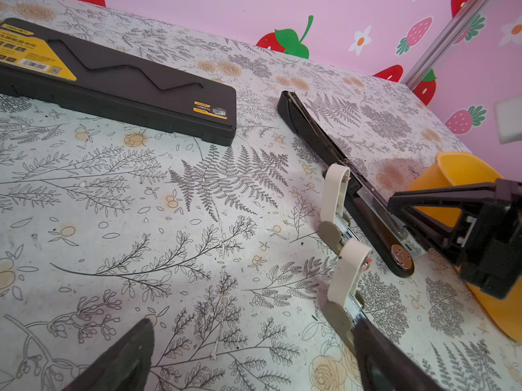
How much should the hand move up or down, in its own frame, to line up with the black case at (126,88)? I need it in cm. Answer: Move the gripper 9 centimeters up.
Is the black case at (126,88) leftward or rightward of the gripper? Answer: Left!
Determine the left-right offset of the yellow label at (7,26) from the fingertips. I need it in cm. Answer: 25 centimeters to the left.
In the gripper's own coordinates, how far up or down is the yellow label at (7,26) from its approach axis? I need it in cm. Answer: You'd move 14 centimeters up.
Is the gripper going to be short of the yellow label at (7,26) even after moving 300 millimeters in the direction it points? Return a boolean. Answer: false
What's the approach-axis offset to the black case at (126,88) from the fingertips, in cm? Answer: I'd say 20 centimeters.
